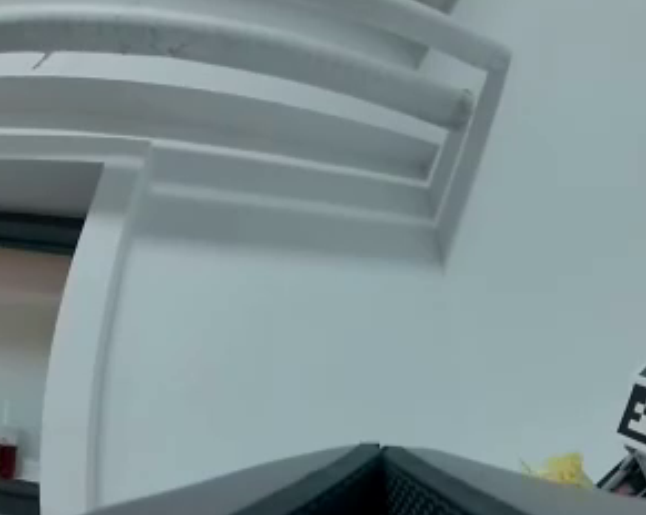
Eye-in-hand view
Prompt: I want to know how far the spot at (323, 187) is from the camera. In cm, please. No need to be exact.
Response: 110

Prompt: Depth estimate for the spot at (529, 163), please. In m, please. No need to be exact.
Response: 0.73

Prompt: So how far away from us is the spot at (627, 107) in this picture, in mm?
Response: 471

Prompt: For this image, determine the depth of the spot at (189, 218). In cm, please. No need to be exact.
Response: 92

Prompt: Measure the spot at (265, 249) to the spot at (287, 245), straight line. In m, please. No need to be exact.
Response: 0.07

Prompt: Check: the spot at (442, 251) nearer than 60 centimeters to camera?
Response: no

